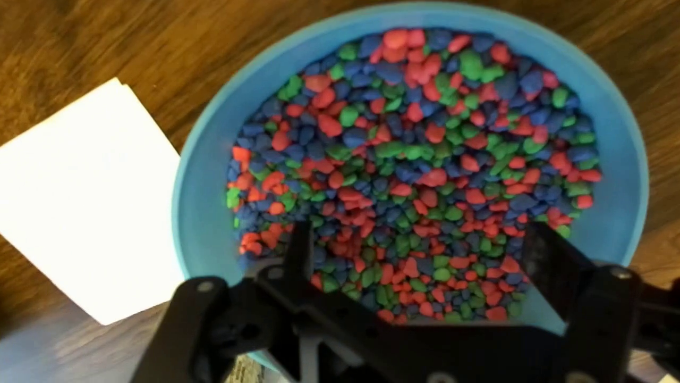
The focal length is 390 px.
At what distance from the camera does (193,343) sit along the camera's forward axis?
0.086m

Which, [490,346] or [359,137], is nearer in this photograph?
[490,346]

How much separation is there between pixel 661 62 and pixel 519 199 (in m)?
0.096

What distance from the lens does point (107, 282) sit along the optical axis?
0.791 feet

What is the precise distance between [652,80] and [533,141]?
90 millimetres

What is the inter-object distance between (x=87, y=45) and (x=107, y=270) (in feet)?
0.433

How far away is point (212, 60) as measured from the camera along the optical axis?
17.7 cm

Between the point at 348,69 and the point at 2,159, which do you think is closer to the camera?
the point at 348,69

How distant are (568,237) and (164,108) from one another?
0.194m

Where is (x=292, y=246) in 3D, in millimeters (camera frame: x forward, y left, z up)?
(133, 17, -18)

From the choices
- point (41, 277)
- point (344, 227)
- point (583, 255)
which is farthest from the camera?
point (41, 277)

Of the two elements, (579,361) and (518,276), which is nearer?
(579,361)

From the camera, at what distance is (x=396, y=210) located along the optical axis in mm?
178

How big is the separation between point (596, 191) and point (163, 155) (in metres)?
0.197

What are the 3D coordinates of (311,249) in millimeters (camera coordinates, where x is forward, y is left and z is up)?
(148, 12, -22)

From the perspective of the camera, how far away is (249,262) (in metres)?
0.178

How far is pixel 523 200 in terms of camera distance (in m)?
0.163

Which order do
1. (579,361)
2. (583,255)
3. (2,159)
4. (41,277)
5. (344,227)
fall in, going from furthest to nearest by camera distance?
(41,277), (2,159), (344,227), (583,255), (579,361)

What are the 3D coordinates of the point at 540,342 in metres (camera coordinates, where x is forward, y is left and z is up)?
(0.089, -0.045, -0.034)

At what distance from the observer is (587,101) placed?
127mm

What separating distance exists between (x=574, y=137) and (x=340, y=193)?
0.296 feet

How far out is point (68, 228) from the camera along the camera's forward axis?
22.1cm

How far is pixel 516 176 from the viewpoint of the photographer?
0.514 feet
